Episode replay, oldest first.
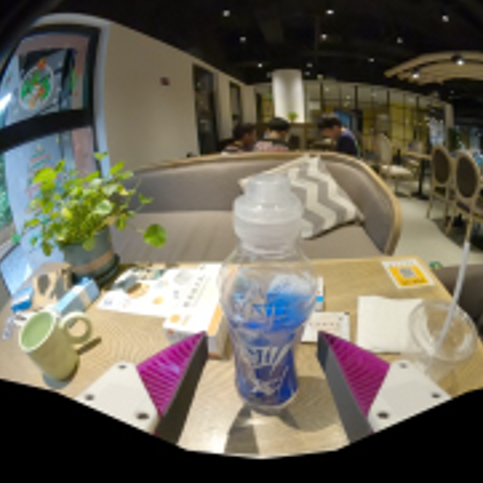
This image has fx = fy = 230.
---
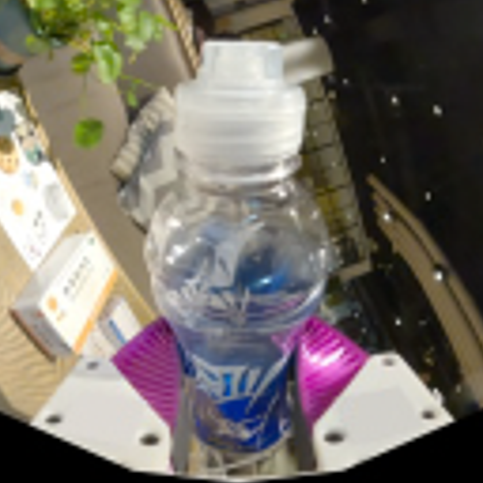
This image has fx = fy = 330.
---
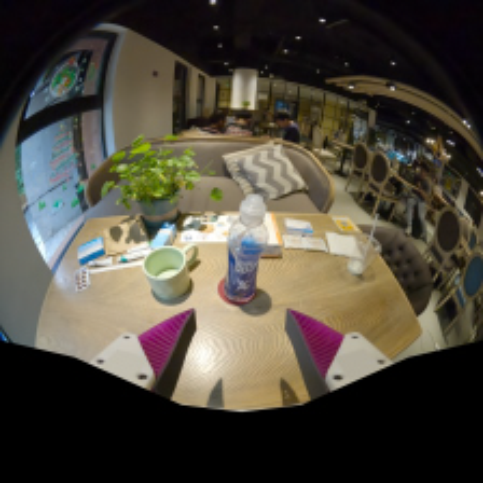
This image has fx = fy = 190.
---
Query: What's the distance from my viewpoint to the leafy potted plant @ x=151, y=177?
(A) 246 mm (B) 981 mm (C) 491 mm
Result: C
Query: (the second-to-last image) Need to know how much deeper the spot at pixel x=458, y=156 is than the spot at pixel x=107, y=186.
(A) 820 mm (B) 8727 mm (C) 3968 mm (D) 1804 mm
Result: D
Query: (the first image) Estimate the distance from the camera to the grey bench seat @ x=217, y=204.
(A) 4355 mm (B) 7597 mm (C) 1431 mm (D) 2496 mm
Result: C
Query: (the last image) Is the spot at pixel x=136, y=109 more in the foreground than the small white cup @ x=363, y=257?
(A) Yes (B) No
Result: B
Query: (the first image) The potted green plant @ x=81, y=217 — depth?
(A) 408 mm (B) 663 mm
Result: A
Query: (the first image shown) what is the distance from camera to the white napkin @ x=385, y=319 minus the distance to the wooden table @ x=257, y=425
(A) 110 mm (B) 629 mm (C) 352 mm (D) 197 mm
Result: A
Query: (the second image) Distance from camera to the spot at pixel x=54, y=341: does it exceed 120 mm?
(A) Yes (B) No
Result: A
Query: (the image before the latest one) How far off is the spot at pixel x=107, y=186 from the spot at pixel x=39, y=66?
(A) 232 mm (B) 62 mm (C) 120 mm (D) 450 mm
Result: D
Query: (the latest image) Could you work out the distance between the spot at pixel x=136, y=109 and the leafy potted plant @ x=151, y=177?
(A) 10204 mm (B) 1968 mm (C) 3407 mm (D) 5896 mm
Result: B
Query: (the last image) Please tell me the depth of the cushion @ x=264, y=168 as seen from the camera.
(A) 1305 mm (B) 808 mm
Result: A
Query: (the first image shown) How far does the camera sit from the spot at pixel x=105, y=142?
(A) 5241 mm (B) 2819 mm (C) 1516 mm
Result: C
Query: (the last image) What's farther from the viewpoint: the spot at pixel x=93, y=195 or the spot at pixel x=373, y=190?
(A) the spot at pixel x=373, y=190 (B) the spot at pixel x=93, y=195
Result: A
